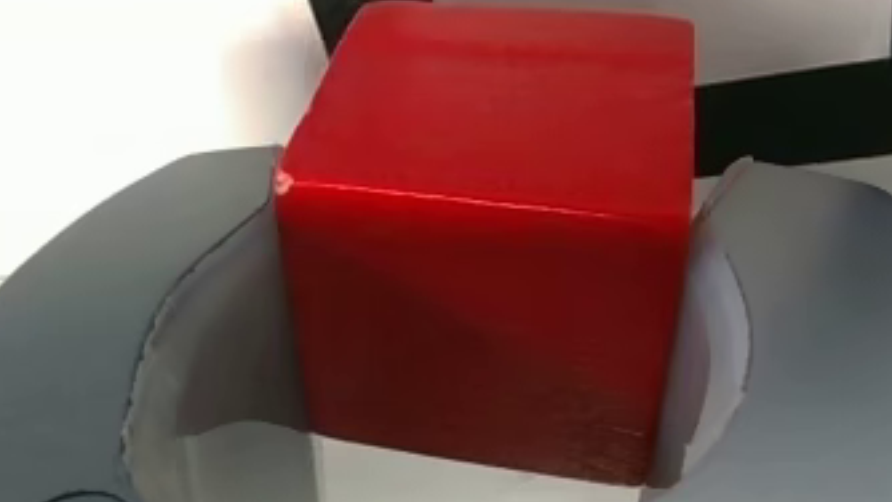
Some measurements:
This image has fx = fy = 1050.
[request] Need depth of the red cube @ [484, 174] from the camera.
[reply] 4.0 inches
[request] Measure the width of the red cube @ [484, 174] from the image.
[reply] 1.5 inches
